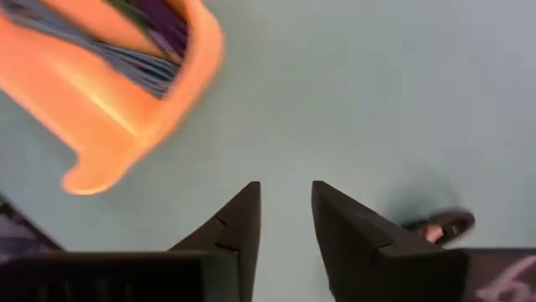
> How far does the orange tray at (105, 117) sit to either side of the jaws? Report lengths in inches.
6.1 inches to the left
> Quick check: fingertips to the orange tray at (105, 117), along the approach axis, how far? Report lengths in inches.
Approximately 5.4 inches
